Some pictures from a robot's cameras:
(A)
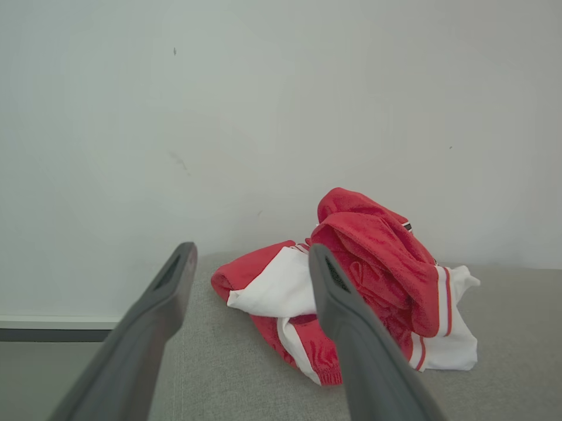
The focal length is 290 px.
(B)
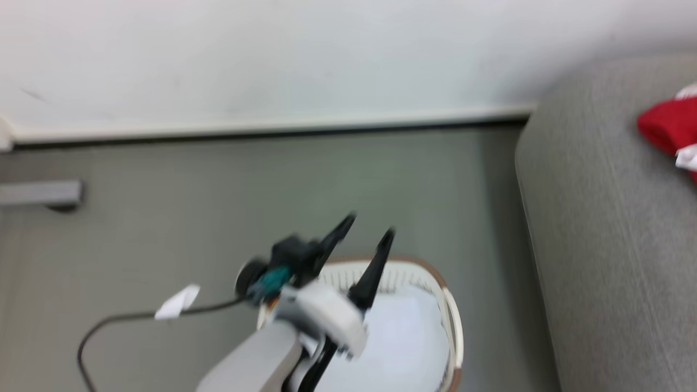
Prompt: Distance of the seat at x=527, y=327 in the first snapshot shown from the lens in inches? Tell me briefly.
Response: Somewhere near 14.5 inches.

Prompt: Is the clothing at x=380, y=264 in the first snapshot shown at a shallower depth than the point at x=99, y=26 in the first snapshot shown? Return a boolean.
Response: true

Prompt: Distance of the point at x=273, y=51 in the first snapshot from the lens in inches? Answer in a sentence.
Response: I'd estimate 18.1 inches.

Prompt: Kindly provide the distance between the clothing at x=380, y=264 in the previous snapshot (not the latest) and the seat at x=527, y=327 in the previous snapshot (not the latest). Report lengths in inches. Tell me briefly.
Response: Best guess: 11.0 inches.

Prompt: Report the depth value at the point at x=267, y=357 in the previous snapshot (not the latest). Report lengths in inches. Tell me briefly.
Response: Maybe 10.3 inches.

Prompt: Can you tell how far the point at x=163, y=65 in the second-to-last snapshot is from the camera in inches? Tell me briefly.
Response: Roughly 16.7 inches.

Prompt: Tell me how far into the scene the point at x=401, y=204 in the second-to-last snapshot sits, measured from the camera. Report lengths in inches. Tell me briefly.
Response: About 25.6 inches.

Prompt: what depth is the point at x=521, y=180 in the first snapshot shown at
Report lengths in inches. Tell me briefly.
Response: Around 28.2 inches.

